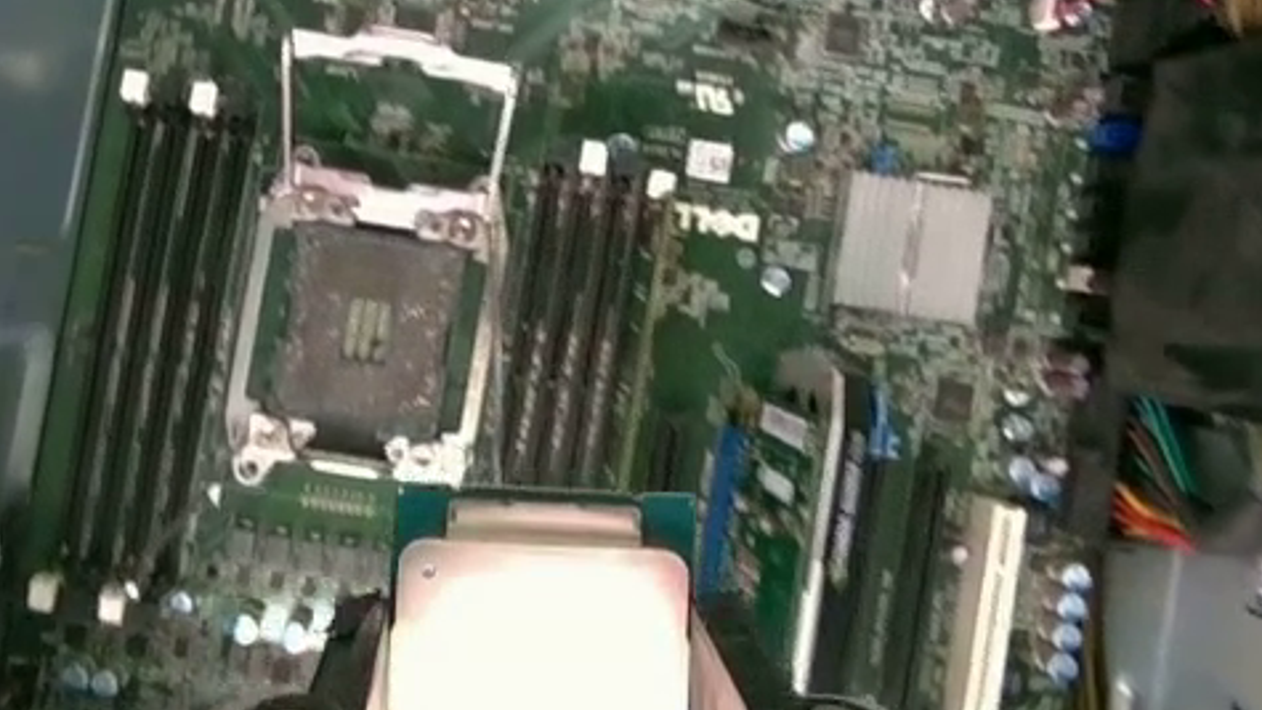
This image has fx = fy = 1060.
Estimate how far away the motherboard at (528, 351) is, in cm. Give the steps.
Actual size: about 30.6 cm
Opposite edges: (76, 286), (1065, 429)
Size in pixels = sqrt((1065 - 76)^2 + (429 - 286)^2) = 999 px
Distance from the camera = focal length * actual size / size in pixels = 1060 * 30.6 / 999 = 32.5 cm
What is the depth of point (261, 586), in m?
0.31
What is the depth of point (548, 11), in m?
0.33
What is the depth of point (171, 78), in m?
0.30
